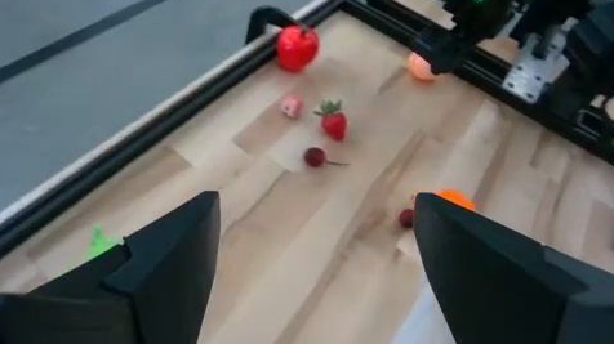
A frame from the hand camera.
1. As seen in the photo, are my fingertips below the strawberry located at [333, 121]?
Yes.
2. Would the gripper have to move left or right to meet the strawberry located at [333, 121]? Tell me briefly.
Right, as far as I can tell.
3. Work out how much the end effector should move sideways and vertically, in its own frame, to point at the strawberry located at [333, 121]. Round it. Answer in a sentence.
You'd move 5 centimeters right and 10 centimeters down.
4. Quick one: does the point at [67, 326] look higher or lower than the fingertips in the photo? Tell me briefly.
In the photo, the point at [67, 326] appears lower than the fingertips.
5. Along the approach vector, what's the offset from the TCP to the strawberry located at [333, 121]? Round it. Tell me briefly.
38 centimeters forward.
